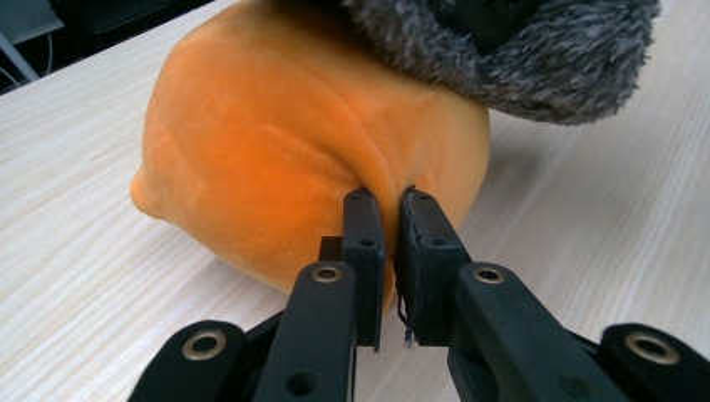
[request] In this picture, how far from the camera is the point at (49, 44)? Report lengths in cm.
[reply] Approximately 164.4 centimetres.
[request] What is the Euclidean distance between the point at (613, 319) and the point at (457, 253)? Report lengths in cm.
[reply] Just about 11.3 centimetres.
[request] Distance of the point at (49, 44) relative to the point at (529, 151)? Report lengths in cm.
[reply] They're about 218.3 centimetres apart.
